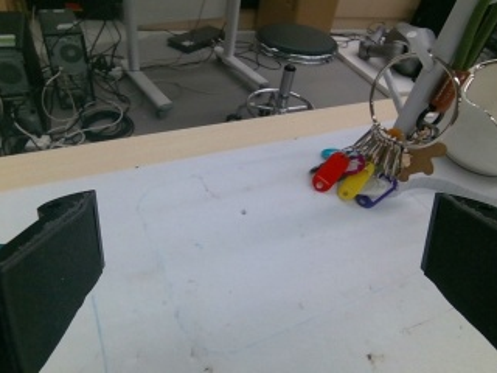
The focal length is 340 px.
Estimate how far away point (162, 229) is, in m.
0.299
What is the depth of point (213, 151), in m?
0.406
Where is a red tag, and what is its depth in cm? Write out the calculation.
Location: (334, 167)
Edges: (315, 188), (347, 156)
Span in pixels = √((347 - 315)² + (188 - 156)²) = 45 px
Actual span ≈ 4.7 cm
Distance from the camera = focal length × actual span / span in pixels = 340 × 4.7 / 45 = 35.5 cm
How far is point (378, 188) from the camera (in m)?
0.355
